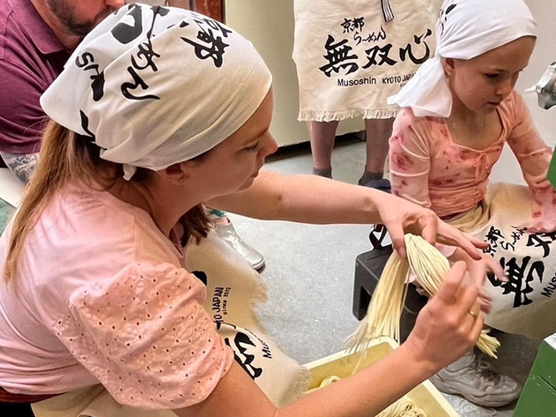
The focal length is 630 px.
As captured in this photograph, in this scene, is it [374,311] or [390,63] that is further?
[390,63]

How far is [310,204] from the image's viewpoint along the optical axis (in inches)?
48.2

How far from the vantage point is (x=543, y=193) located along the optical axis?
1.62 m

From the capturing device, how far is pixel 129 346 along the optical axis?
79cm

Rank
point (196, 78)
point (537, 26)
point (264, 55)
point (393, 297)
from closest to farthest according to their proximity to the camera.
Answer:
point (196, 78) < point (393, 297) < point (537, 26) < point (264, 55)

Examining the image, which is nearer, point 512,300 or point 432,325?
point 432,325

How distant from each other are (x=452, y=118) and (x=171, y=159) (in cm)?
92

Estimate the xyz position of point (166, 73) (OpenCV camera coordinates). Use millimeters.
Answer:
(-138, -167, 785)

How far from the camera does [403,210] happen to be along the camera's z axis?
1156 mm

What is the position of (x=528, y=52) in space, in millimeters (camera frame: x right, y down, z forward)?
(572, -356, 1446)

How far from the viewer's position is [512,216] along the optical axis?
5.22ft

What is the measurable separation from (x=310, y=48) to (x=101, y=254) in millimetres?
1486

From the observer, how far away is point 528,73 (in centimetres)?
209

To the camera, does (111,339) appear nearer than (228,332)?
Yes

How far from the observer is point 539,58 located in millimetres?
2037

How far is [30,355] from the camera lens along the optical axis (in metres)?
0.93

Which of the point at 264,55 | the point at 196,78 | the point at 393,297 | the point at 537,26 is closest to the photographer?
the point at 196,78

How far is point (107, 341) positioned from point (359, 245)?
148 cm

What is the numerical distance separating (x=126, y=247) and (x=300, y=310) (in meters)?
1.13

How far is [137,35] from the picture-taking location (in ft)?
2.65

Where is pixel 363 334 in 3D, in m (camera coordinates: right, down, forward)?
(0.18, 0.26, 1.31)

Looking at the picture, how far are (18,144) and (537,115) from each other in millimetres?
1597

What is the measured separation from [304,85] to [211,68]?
1433 millimetres
